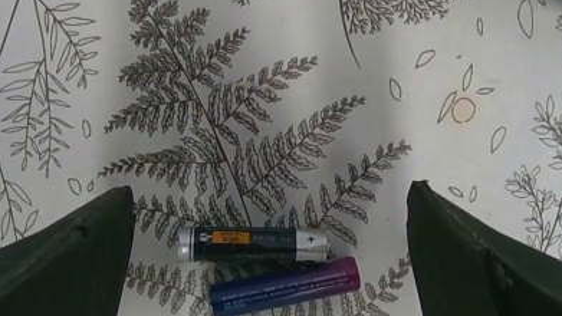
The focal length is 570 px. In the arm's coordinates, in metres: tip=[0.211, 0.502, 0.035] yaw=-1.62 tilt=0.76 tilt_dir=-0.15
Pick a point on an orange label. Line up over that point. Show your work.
Orange label: pixel (230, 237)
Going straight down, the gripper lands at: (266, 187)
Error right in the image ≈ -0.010 m
Error up in the image ≈ -0.013 m
Image right, in the arm's axes = (cos(yaw), sin(yaw)) = (cos(-1.62), sin(-1.62)) = (-0.049, -0.999)
Image up, in the arm's axes = (-sin(yaw), cos(yaw)) = (0.999, -0.049)
Move = error right * image right + error up * image up = -0.010 * (-0.049, -0.999) + (-0.013) * (0.999, -0.049) = (-0.012, 0.011) m
Target = tip + move = (0.211, 0.502) + (-0.012, 0.011) = (0.199, 0.513) m
Distance to move = sqrt((-0.012)^2 + 0.011^2) = 0.016 m
Lined up before the move (within 0.02 m)? 0.016 < 0.02, so yes
